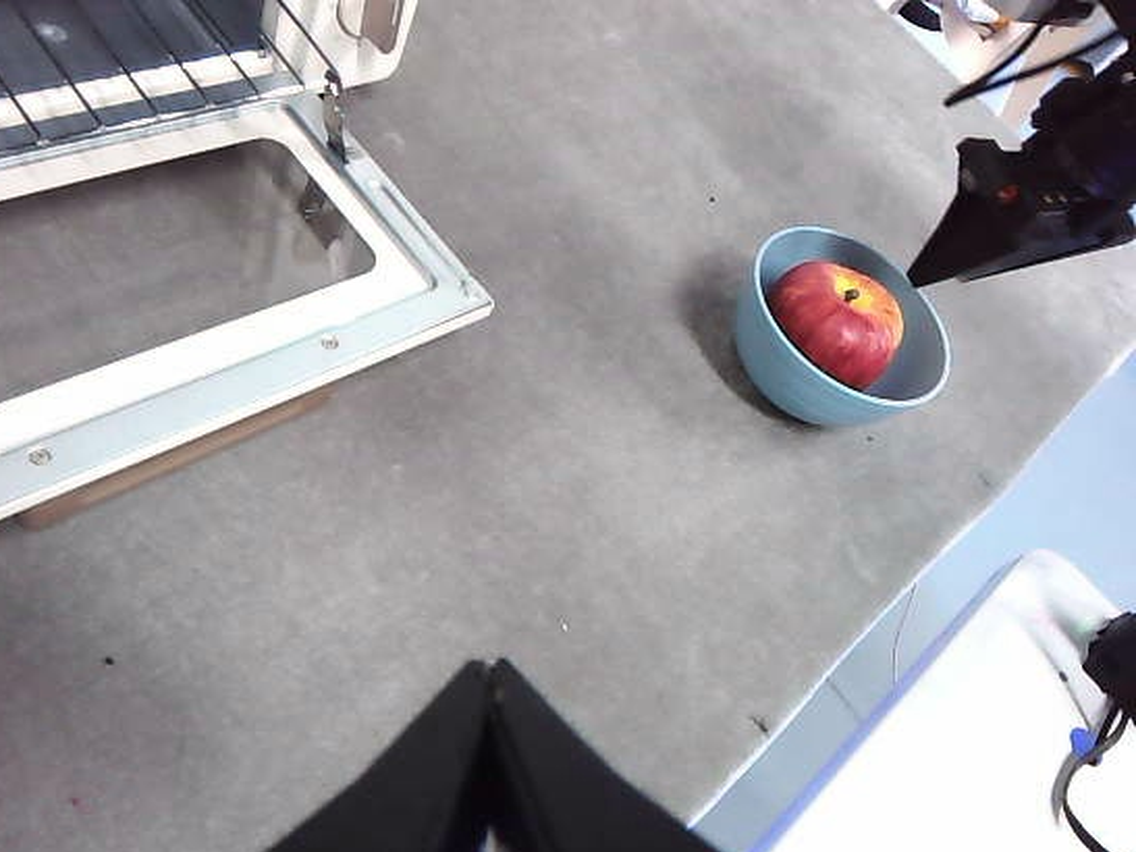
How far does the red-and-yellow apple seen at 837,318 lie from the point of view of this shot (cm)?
The camera is 49.6 cm from the red-and-yellow apple seen at 837,318.

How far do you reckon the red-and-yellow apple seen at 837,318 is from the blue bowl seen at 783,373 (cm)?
4.1 cm

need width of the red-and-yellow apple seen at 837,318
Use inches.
I'd estimate 2.9 in.

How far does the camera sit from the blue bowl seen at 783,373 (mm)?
That's 493 mm.

